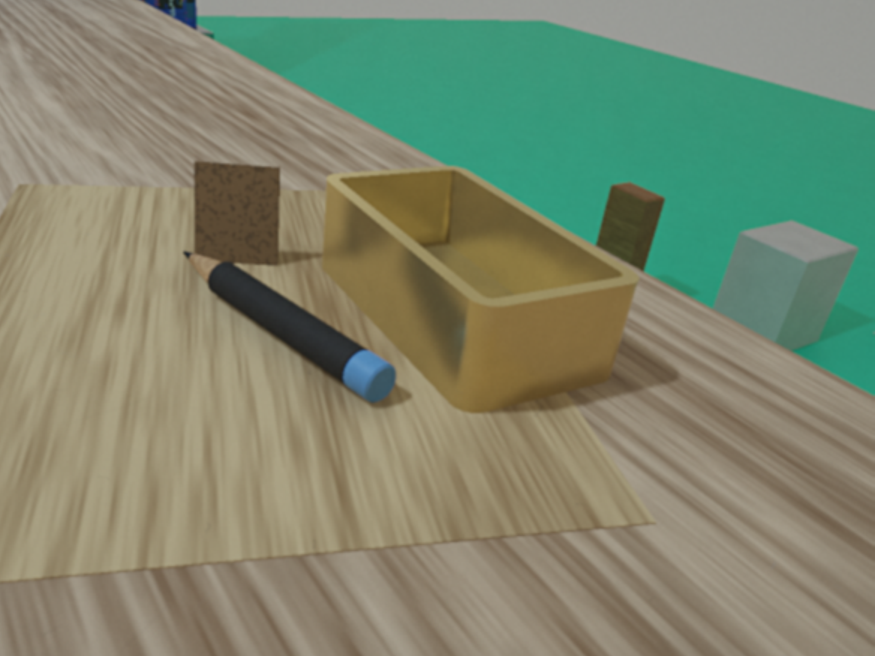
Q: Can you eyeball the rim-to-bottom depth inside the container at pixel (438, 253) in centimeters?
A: 4.3 centimeters
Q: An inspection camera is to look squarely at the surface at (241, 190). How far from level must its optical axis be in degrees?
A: 14°
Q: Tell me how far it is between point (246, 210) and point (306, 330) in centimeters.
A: 10.6 centimeters
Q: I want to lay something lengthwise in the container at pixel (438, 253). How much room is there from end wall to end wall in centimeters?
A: 13.8 centimeters
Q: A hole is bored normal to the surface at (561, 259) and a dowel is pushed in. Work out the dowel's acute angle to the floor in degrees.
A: 0°
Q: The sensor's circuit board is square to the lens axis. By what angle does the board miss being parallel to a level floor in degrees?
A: 61°
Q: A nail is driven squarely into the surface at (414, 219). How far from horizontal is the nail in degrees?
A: 0°
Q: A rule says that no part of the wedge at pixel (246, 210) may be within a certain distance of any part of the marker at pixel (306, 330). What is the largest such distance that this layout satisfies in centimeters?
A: 1.0 centimeters
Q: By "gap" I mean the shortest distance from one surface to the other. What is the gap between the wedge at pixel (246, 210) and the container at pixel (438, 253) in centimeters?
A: 2.4 centimeters
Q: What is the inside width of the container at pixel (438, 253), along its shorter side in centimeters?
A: 7.1 centimeters
